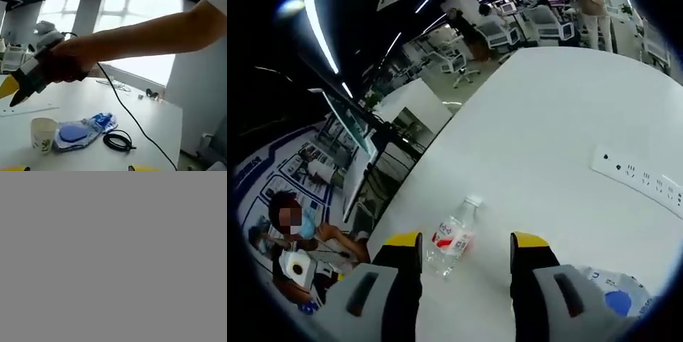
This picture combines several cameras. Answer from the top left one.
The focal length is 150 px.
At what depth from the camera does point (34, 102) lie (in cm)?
60.4

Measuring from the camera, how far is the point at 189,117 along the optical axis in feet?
7.202

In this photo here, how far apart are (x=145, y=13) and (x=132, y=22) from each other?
324 millimetres

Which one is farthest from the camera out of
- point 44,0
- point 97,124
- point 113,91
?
point 44,0

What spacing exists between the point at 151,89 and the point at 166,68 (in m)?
0.468

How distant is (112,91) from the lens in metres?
1.422

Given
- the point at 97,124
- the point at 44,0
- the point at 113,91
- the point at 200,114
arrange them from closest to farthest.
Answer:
the point at 97,124 → the point at 113,91 → the point at 200,114 → the point at 44,0

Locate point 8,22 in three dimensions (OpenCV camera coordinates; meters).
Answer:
(-4.337, -2.992, 4.760)

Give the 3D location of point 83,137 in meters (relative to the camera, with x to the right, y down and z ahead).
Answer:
(-0.096, 0.171, 0.452)

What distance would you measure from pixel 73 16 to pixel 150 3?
1.947m

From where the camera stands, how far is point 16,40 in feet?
15.104

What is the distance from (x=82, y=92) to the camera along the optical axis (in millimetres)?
1024

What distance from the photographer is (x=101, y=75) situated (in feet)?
9.648

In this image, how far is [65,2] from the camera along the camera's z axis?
3.540 metres

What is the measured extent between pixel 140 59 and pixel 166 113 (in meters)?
1.590

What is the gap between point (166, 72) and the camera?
2436 millimetres

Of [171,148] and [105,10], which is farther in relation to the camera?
[105,10]

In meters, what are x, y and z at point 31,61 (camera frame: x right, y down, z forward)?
(-0.146, -0.047, 0.233)

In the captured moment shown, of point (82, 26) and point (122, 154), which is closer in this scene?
point (122, 154)

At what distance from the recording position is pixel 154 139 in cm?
64.4

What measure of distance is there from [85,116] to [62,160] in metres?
0.324

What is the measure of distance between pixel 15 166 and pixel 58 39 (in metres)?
0.298
